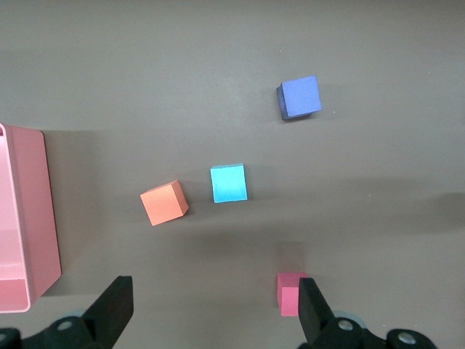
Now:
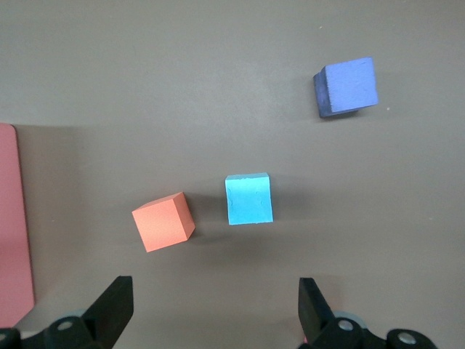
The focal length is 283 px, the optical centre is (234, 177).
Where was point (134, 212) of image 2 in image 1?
[141, 195]
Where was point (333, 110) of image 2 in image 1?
[289, 115]
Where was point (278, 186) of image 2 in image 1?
[252, 173]
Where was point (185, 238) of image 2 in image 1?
[181, 214]
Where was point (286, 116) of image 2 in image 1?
[257, 119]
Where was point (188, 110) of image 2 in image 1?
[181, 116]
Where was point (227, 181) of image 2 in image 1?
[212, 170]
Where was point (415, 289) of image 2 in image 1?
[359, 250]
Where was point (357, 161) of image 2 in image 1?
[312, 153]
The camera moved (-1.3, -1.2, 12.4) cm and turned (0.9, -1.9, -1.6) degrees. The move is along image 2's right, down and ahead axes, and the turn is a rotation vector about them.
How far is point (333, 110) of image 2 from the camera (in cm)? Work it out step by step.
Match in image 1: (289, 115)
Lens distortion: small
Without the rotation = (289, 115) rotated by (-0.9, 1.9, 1.6) degrees = (300, 121)
Shift in x = 300 − 333 = -33 px
Pixels from centre = 300 − 234 = 66 px
Depth = (focal length × move right − pixels from centre × move ahead) ÷ shift = (283 × (-1.3) − 66 × 12.4) ÷ (-33) = (-367.9 − 818.4) ÷ (-33) = -1186.3 ÷ (-33) = 35.9 cm
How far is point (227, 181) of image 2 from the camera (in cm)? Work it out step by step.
Match in image 1: (212, 170)
Lens distortion: small
Without the rotation = (212, 170) rotated by (-0.9, 1.9, 1.6) degrees = (222, 174)
Shift in y = 174 − 181 = -7 px, too small to triangulate
Estimated depth ≈ 36.7 cm
